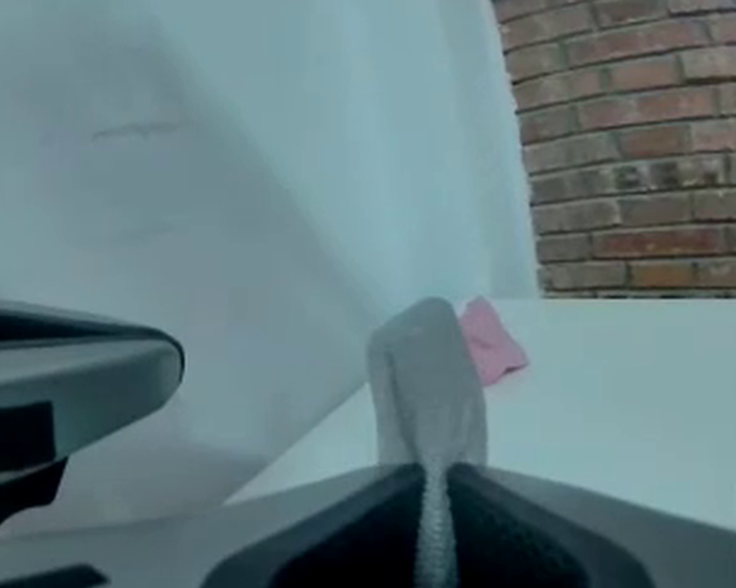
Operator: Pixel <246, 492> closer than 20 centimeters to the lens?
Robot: No
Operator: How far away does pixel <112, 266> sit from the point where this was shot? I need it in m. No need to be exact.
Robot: Around 0.30 meters
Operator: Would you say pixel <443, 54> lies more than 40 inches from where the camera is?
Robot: No
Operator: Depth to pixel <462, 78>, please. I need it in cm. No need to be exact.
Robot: Around 48 centimeters
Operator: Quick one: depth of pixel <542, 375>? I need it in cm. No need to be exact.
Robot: Around 32 centimeters
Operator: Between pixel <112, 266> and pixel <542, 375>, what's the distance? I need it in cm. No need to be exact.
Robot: Around 40 centimeters
